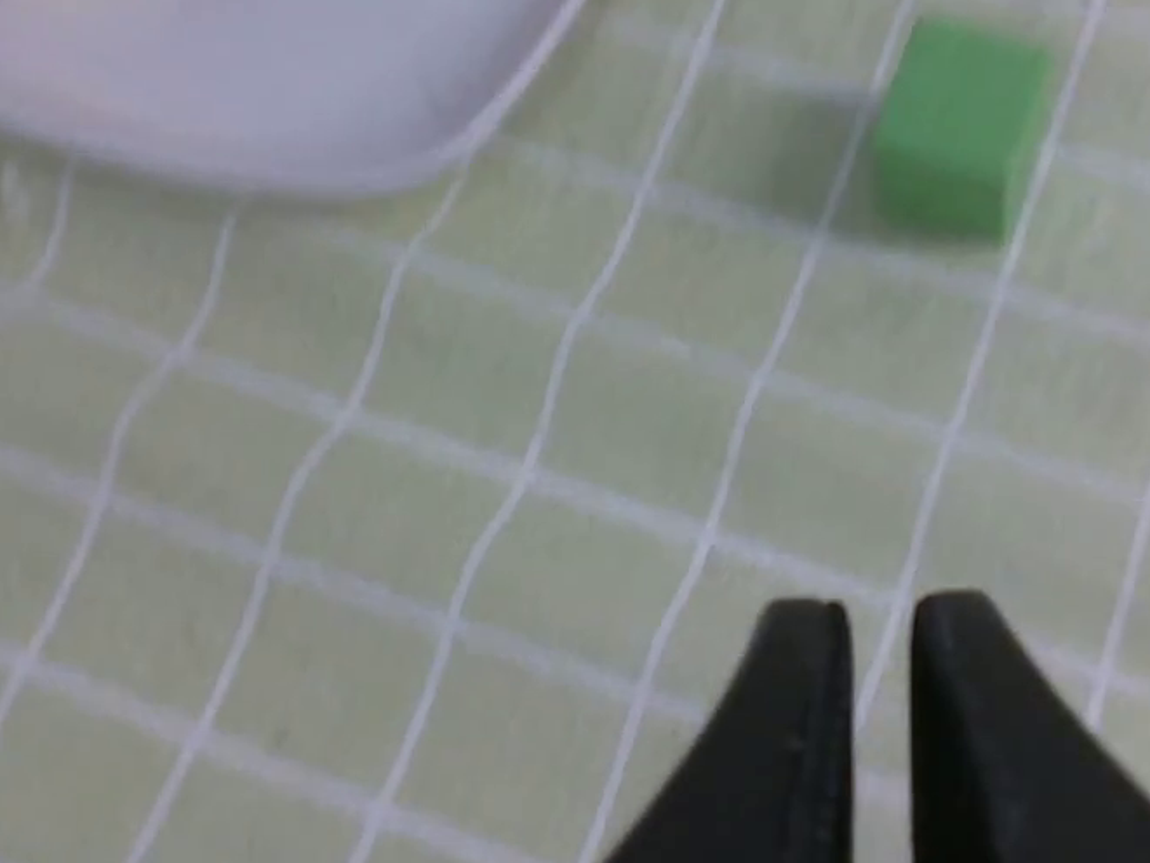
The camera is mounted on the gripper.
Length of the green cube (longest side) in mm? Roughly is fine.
55
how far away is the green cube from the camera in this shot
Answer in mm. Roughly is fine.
368
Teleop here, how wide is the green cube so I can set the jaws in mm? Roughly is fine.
38
